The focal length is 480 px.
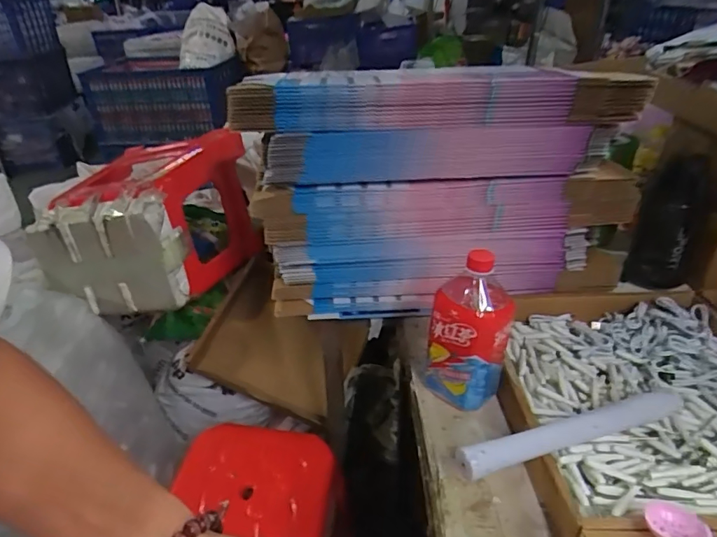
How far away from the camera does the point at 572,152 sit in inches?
28.68

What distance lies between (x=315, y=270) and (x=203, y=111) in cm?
224.6

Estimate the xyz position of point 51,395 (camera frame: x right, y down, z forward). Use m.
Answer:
(-0.206, 0.085, 0.304)

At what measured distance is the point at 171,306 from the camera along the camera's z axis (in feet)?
3.284

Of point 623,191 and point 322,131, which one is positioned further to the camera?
point 623,191

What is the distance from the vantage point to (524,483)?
56.1cm

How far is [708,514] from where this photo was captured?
0.496 metres

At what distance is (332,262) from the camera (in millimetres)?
786

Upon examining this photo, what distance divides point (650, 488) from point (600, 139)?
46.2cm

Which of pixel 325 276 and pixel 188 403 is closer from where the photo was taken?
pixel 325 276

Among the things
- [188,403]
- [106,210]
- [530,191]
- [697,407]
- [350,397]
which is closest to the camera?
[697,407]

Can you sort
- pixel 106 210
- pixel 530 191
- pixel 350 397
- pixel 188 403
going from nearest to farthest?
pixel 530 191 < pixel 106 210 < pixel 350 397 < pixel 188 403

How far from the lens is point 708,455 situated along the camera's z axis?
56.8 cm

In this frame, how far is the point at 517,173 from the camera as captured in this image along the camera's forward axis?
740mm

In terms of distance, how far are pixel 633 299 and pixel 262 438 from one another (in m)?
0.703

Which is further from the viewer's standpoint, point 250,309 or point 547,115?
point 250,309

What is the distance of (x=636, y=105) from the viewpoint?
2.294ft

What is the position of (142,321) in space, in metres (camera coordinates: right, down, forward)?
(-0.755, 0.184, 1.610)

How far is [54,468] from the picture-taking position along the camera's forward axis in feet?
0.908

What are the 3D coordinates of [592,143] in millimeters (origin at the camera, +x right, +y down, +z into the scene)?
(338, -181, 721)

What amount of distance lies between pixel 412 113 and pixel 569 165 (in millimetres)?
254

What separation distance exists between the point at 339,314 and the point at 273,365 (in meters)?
0.439

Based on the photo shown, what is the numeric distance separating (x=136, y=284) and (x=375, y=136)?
2.013ft
